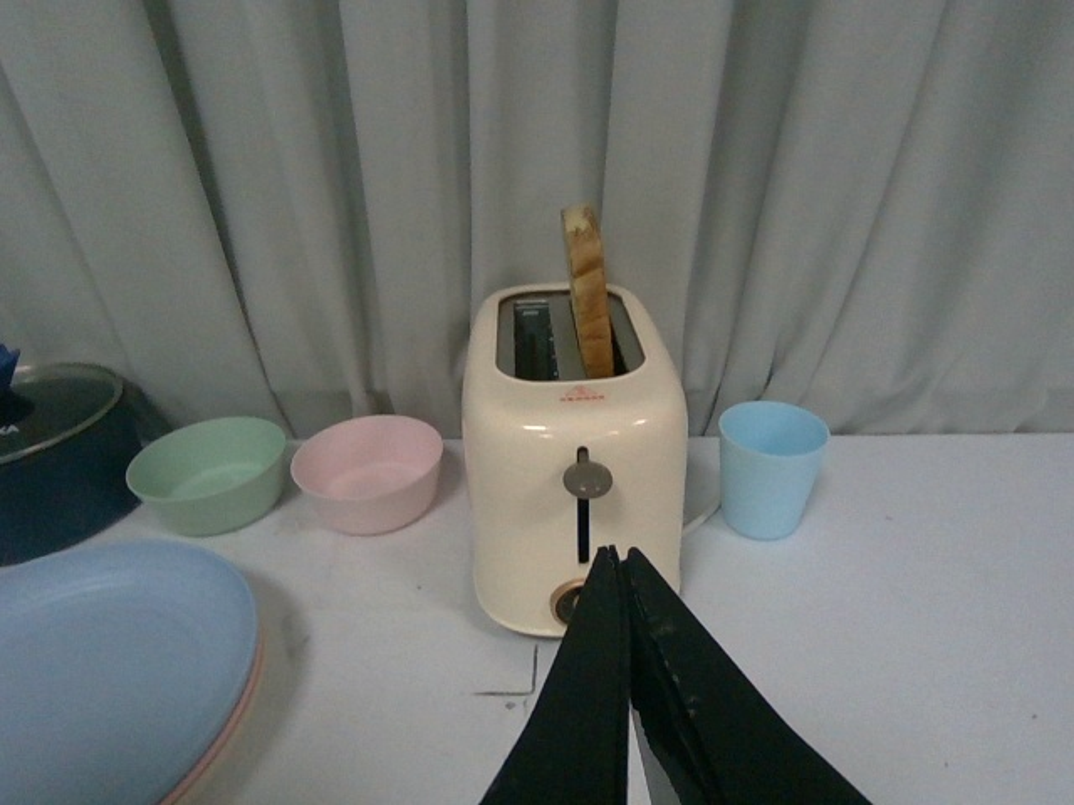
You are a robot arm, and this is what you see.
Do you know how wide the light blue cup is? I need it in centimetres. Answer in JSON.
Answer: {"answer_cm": 6.5}
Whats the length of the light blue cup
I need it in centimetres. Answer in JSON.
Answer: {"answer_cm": 10.2}
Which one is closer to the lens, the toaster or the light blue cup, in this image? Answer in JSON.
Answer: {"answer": "toaster"}
